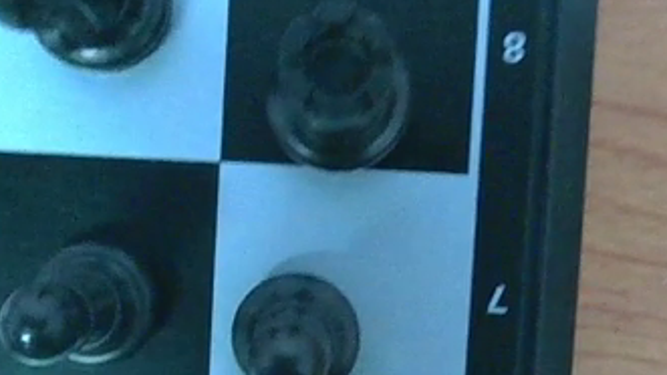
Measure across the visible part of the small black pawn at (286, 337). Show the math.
Real span ~ 1.5 cm
Edge pixels: (232, 337), (359, 337)
Span in the image = 359 - 232 = 127 px
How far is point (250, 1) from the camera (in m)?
0.10
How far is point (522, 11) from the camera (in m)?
0.10
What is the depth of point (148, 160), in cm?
10.1
